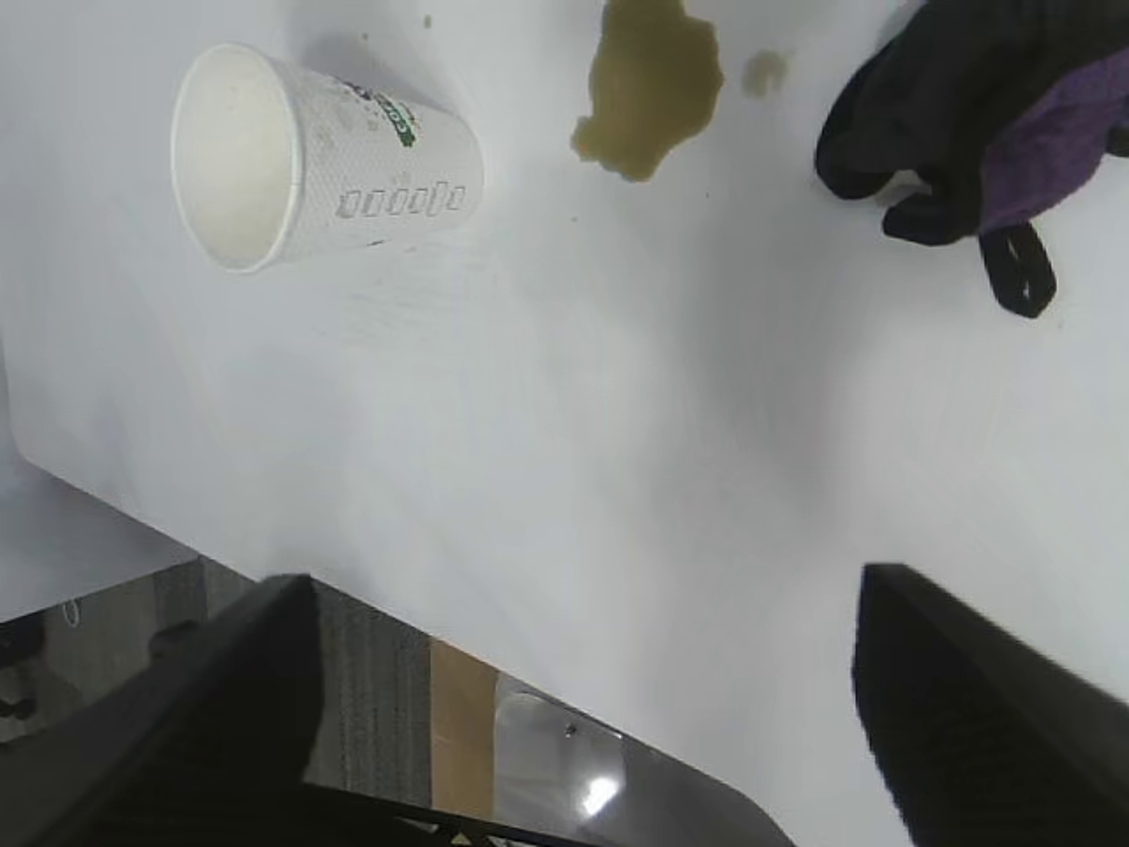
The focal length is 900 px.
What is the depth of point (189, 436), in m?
0.622
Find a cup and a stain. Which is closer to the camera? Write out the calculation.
Cup: pixel (300, 163), depth: about 32.9 cm
Stain: pixel (657, 78), depth: about 36.7 cm
Depths: 32.9 < 36.7
Closer: cup
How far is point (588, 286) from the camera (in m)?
0.405
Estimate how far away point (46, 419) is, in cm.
75.1
